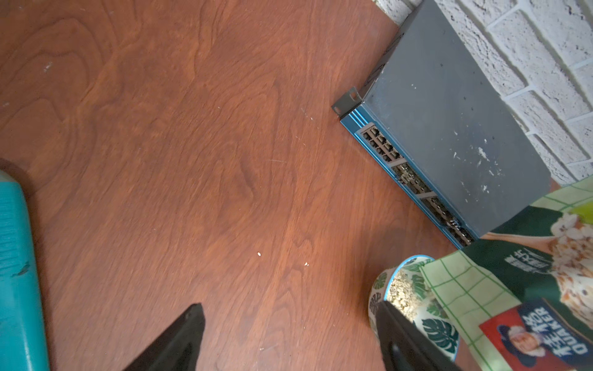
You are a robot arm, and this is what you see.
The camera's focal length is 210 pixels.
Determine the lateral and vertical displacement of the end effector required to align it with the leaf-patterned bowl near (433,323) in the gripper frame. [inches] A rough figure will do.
right 7, then down 6
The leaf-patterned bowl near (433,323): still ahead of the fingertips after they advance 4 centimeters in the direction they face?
yes
